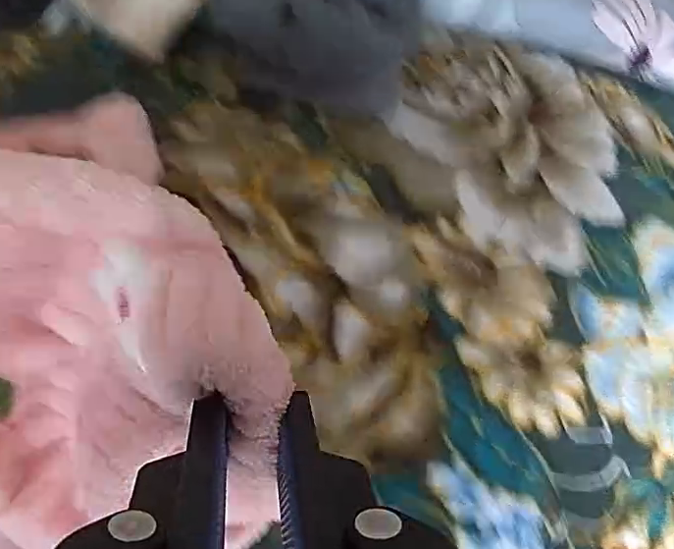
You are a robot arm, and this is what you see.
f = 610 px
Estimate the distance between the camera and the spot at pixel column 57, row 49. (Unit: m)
0.381 metres
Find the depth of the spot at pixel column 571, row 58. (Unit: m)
0.517 metres
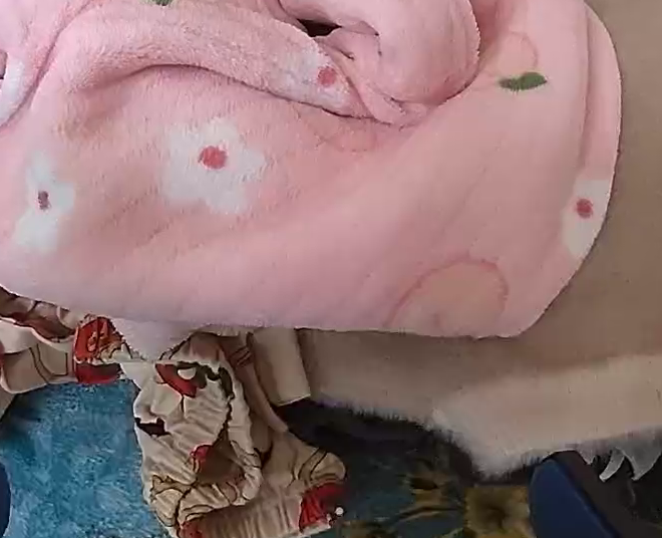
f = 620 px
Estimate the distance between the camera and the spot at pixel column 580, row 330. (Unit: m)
0.241 metres
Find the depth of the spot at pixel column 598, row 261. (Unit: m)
0.244 metres
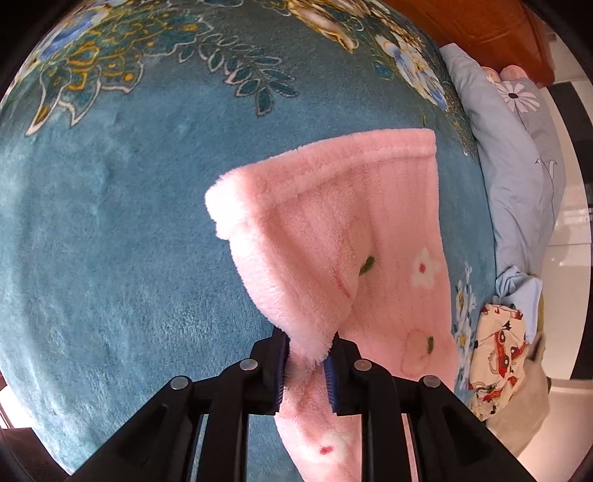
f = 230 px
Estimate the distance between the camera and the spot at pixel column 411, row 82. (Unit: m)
0.243 metres
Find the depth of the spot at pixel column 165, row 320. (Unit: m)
0.098 metres
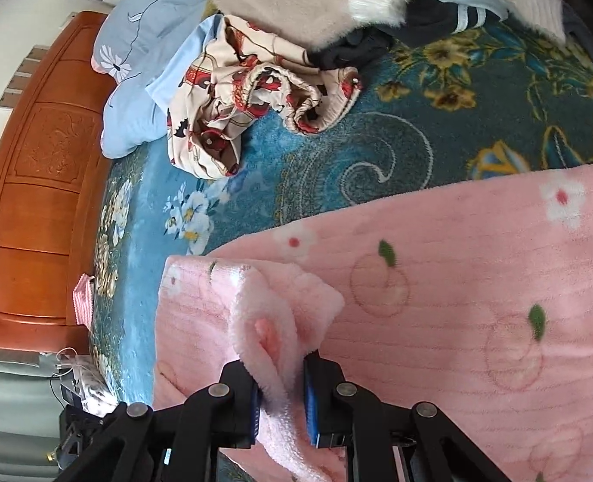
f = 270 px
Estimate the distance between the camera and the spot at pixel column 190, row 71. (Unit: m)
0.273 metres
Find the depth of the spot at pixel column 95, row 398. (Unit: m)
0.541 metres
